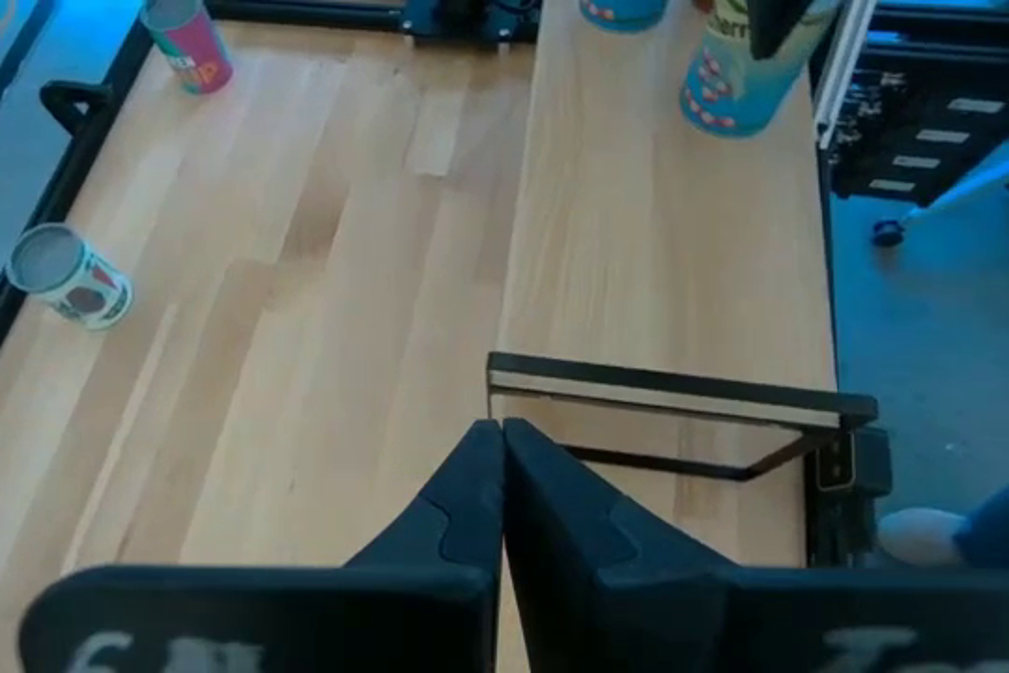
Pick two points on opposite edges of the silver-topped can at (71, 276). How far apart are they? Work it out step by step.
Physical size ≈ 6.1 cm
Edges: (53, 307), (90, 247)
Size in the image = √((90 - 53)² + (307 - 247)²) = 70 px
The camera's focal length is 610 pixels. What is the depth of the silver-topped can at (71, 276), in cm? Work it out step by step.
Distance = focal length × physical size / size in the image = 610 × 6.1 / 70 = 53.2 cm
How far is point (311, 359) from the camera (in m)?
0.542
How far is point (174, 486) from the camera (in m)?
0.506
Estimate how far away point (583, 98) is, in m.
0.446
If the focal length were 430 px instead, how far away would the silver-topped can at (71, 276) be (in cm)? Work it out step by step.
Distance = focal length × physical size / size in the image = 430 × 6.1 / 70 = 37.5 cm
